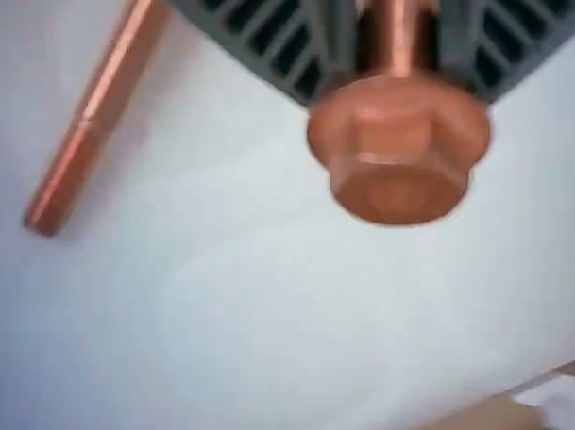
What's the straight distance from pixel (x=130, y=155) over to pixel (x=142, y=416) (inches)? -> Approximately 6.0 in.
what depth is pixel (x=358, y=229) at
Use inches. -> Close to 9.1 in.
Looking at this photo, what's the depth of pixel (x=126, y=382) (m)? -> Estimated at 0.249 m.
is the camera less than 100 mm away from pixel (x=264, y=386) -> Nope
